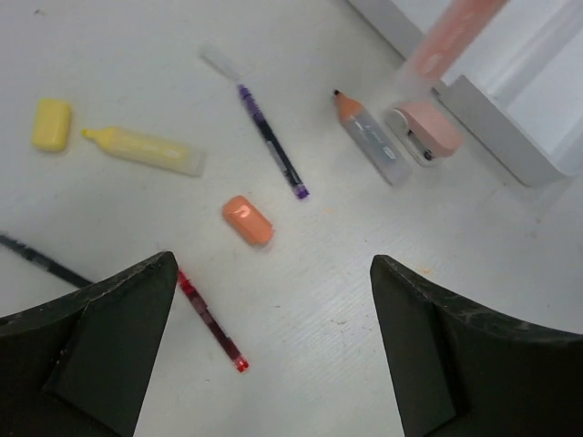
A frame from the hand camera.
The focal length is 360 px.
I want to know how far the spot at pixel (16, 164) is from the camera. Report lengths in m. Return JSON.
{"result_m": 0.288}

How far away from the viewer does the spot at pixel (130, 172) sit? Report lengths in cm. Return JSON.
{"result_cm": 29.9}

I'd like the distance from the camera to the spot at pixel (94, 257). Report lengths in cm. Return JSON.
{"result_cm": 28.6}

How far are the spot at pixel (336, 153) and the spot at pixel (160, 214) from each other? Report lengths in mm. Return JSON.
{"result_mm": 163}

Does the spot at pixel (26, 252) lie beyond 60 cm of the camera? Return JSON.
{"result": false}

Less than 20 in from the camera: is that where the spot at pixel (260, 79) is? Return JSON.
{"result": true}

